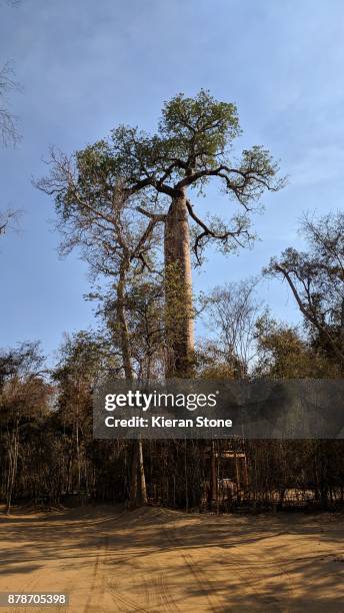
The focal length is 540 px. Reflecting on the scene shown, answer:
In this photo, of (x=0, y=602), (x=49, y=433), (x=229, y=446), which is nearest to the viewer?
(x=0, y=602)

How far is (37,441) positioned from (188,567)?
8204 mm

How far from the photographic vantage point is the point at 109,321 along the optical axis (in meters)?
10.2

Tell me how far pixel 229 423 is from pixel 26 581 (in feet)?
18.1

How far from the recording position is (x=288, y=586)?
4668 mm

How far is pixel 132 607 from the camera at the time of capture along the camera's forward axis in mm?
4164

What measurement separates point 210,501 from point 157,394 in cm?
219

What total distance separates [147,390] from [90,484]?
8.95 feet

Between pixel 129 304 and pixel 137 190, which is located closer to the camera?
pixel 129 304

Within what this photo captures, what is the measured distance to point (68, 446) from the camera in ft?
40.5

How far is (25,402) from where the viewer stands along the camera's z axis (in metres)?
12.8

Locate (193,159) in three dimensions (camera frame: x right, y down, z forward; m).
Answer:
(0.63, -4.27, 15.60)

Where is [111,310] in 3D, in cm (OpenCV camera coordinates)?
(-117, 7, 1031)

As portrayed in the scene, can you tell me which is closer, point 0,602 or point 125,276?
point 0,602

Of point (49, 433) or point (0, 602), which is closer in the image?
point (0, 602)

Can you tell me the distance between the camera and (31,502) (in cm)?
1253

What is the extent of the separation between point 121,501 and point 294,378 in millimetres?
4238

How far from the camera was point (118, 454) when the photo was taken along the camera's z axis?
1083 centimetres

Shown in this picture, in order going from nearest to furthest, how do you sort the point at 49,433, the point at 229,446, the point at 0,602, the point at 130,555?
the point at 0,602 < the point at 130,555 < the point at 229,446 < the point at 49,433

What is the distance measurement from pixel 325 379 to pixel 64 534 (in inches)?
203

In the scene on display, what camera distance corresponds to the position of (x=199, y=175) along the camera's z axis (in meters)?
15.9

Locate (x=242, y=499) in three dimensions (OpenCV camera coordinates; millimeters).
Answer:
(1264, 3452, 9594)

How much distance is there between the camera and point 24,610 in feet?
13.3
